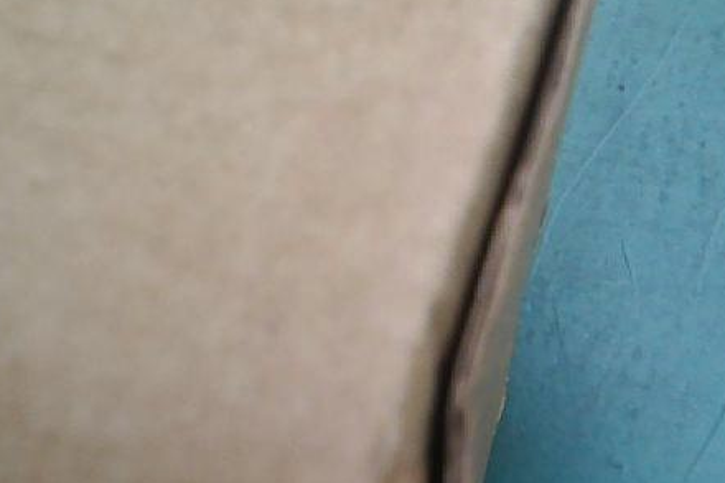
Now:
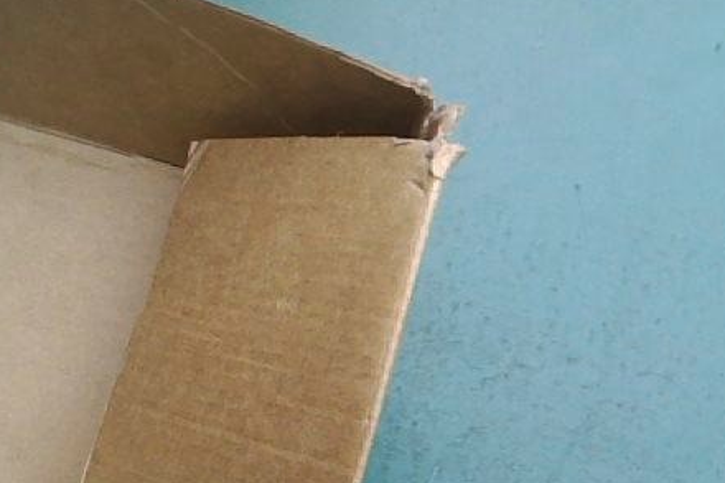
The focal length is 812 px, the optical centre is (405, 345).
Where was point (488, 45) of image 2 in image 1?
out of view
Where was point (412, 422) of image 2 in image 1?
[700, 143]
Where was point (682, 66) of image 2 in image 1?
out of view
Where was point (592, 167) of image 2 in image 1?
out of view
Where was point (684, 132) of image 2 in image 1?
out of view
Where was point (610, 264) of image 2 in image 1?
out of view
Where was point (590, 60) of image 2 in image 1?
out of view
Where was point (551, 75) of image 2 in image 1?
out of view
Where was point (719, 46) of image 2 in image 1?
out of view
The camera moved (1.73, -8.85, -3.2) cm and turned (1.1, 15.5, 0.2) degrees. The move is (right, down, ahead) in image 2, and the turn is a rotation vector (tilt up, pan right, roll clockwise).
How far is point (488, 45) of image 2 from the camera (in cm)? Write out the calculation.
Same point in image 1: out of view, so can't triangulate
Depth by eye ≈ 32.9 cm
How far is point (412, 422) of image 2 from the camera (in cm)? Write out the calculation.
Same point in image 1: (700, 143)
Lens distortion: small
Corrected for the turn = (700, 143) rotated by (-1.1, -15.5, -0.2) degrees = (467, 170)
Disparity in y = 170 − 422 = -252 px
Pixels from centre = 170 − 345 = -175 px
Depth = (focal length × move down − pixels from centre × move ahead) ÷ disparity = (812 × (-8.85) − (-175) × (-3.2)) ÷ (-252) = (-7186.2 − 560) ÷ (-252) = -7746.2 ÷ (-252) = 30.7 cm
